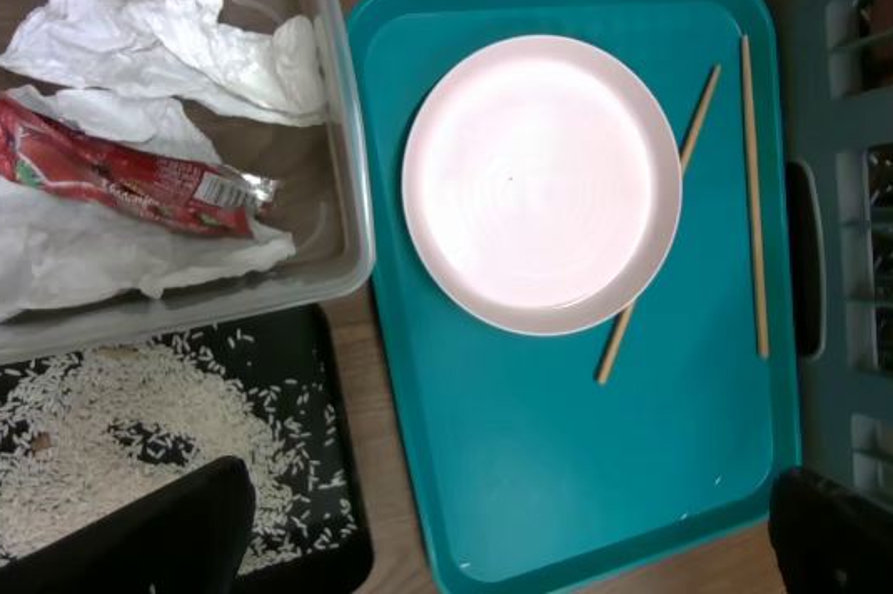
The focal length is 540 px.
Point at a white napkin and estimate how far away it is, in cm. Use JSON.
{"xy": [142, 45], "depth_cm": 27.7}
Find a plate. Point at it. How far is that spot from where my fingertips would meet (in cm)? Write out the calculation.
Where the fingertips would meet: pixel (508, 487), depth ~ 9.5 cm
Plate: pixel (543, 177), depth ~ 35.7 cm
Forward = object depth - fingertip depth = 35.7 - 9.5 = 26.2 cm
Right of the fingertips ~ 2.0 cm
Down from the fingertips ~ -11.1 cm
Total distance = sqrt(forward**2 + right**2 + down**2) = sqrt(26.2**2 + 2.0**2 + (-11.1)**2) = 28.5 cm
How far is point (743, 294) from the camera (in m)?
0.415
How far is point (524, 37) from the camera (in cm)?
33.1
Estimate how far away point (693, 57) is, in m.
0.383
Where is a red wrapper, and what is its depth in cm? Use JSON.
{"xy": [196, 196], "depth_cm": 28.0}
